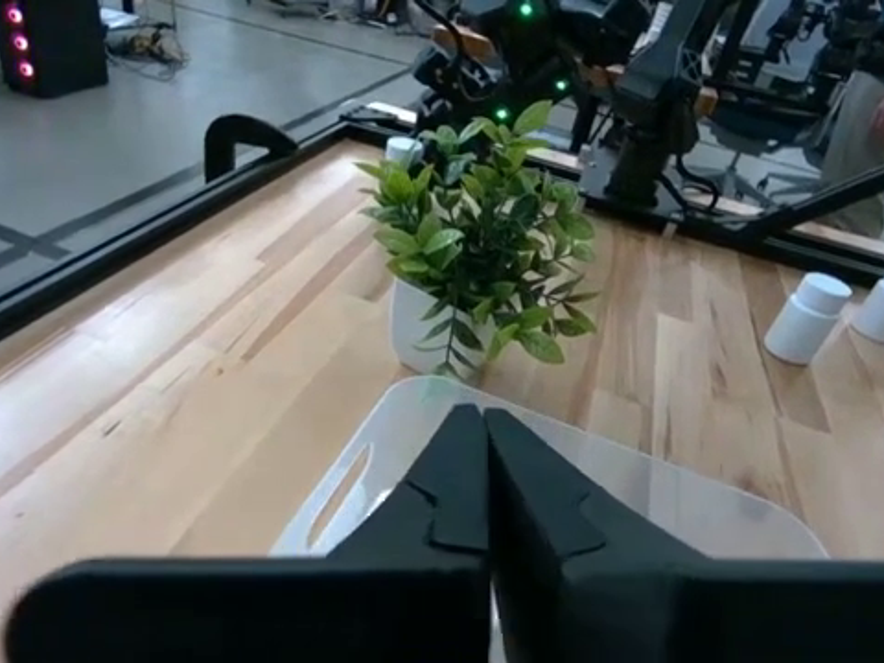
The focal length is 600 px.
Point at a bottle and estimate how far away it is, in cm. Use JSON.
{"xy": [794, 337], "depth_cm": 49.5}
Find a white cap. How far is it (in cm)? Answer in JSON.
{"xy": [824, 293], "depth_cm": 47.3}
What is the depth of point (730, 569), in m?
0.04
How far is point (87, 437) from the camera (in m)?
0.33
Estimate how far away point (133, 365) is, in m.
0.38
